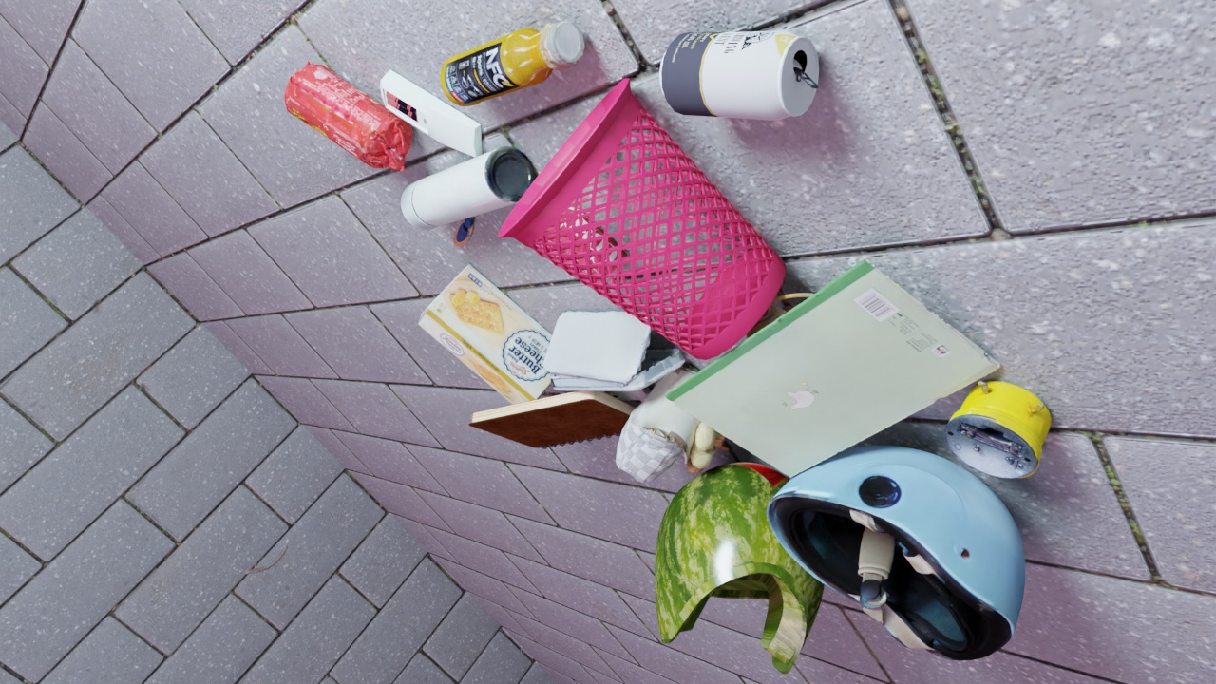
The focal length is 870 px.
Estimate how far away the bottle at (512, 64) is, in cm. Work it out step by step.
Edge pixels: (443, 90), (583, 34)
Actual size ≈ 14.7 cm
Apparent size = √((583 - 443)² + (90 - 34)²) = 151 px
Distance from the camera = focal length × actual size / apparent size = 870 × 14.7 / 151 = 84.7 cm
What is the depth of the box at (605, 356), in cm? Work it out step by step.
Edge pixels: (543, 360), (684, 360)
Actual size ≈ 18.2 cm
Apparent size = 684 - 543 = 141 px
Distance from the camera = focal length × actual size / apparent size = 870 × 18.2 / 141 = 112.3 cm
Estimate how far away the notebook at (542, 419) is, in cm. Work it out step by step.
Edge pixels: (485, 431), (632, 406)
Actual size ≈ 21.6 cm
Apparent size = √((632 - 485)² + (431 - 406)²) = 149 px
Distance from the camera = focal length × actual size / apparent size = 870 × 21.6 / 149 = 126.1 cm
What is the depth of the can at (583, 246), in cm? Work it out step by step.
Edge pixels: (535, 250), (630, 250)
Actual size ≈ 10.9 cm
Apparent size = 630 - 535 = 95 px
Distance from the camera = focal length × actual size / apparent size = 870 × 10.9 / 95 = 99.8 cm
